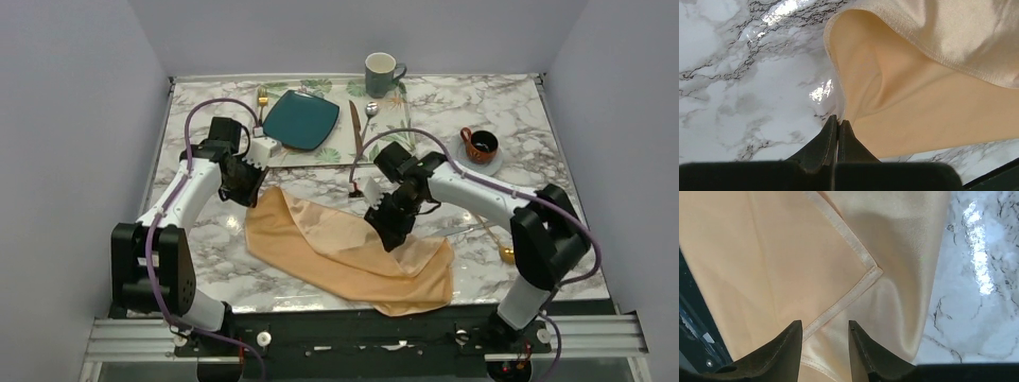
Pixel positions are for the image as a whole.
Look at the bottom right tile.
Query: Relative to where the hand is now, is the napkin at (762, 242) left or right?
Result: Left
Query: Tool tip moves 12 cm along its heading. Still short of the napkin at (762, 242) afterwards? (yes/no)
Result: No
